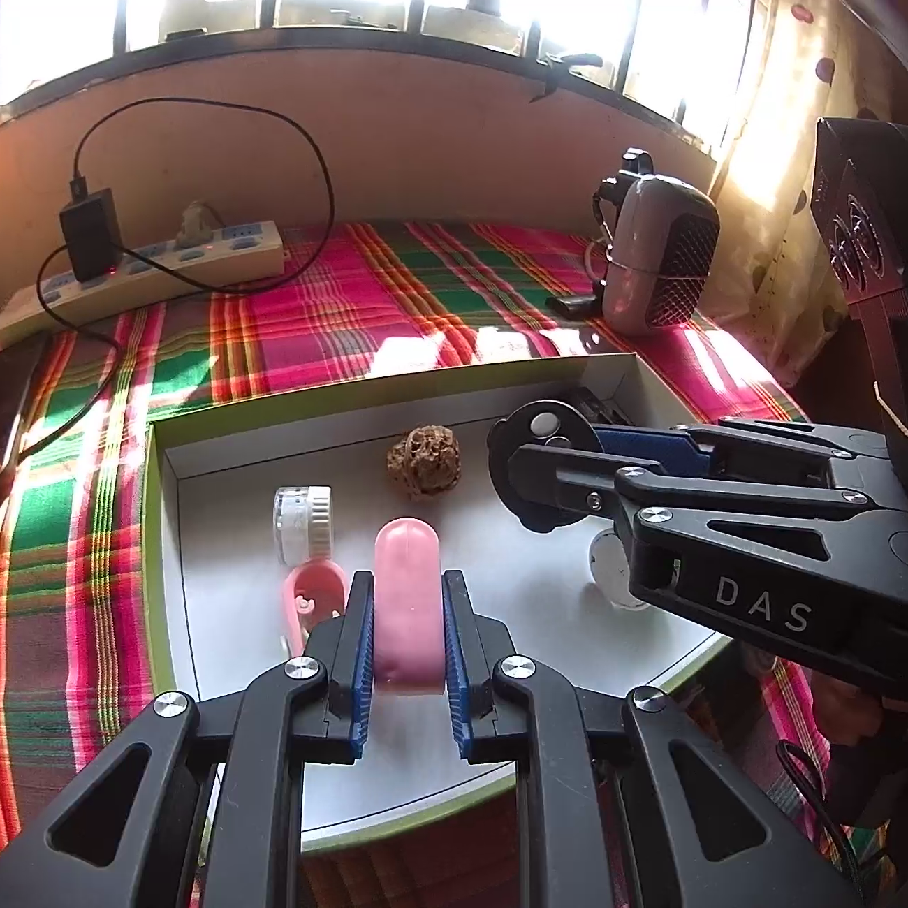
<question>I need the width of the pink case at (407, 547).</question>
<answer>Around 1.7 cm across.</answer>
